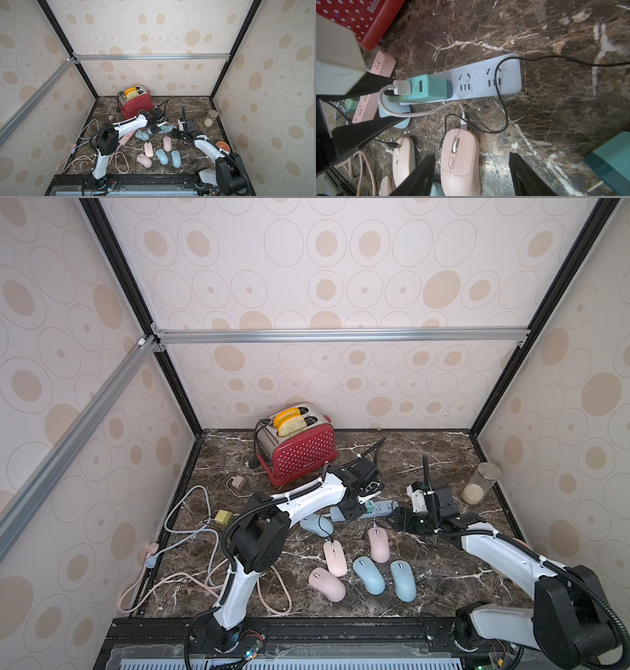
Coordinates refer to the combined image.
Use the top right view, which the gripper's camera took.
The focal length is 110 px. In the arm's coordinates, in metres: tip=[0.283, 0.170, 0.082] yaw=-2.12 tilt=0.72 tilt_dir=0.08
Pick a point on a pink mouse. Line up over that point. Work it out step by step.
Pink mouse: pixel (460, 161)
Going straight down, the gripper lands at: (495, 139)
Gap right in the image ≈ -0.040 m
Gap up in the image ≈ -0.025 m
Image right, in the arm's axes = (cos(yaw), sin(yaw)) = (cos(-2.12), sin(-2.12)) = (-0.522, -0.853)
Image up, in the arm's axes = (-sin(yaw), cos(yaw)) = (0.853, -0.522)
Move = gap right × image right + gap up × image up = -0.040 × (-0.522, -0.853) + (-0.025) × (0.853, -0.522) = (0.000, 0.047) m
New position = tip + move = (0.283, 0.170) + (0.000, 0.047) = (0.283, 0.217) m
Length of the move = √(0.000² + 0.047²) = 0.047 m
Lined up before moving (within 0.02 m)? 0.047 ≥ 0.02, so no
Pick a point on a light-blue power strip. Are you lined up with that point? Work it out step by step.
Light-blue power strip: pixel (485, 80)
Going straight down, the gripper lands at: (495, 139)
Gap right in the image ≈ -0.003 m
Gap up in the image ≈ 0.076 m
Image right, in the arm's axes = (cos(yaw), sin(yaw)) = (cos(-2.12), sin(-2.12)) = (-0.522, -0.853)
Image up, in the arm's axes = (-sin(yaw), cos(yaw)) = (0.853, -0.522)
Move = gap right × image right + gap up × image up = -0.003 × (-0.522, -0.853) + 0.076 × (0.853, -0.522) = (0.066, -0.037) m
New position = tip + move = (0.283, 0.170) + (0.066, -0.037) = (0.349, 0.133) m
Length of the move = √(0.066² + (-0.037)²) = 0.076 m
Lined up (within 0.02 m)? 0.076 ≥ 0.02, so no
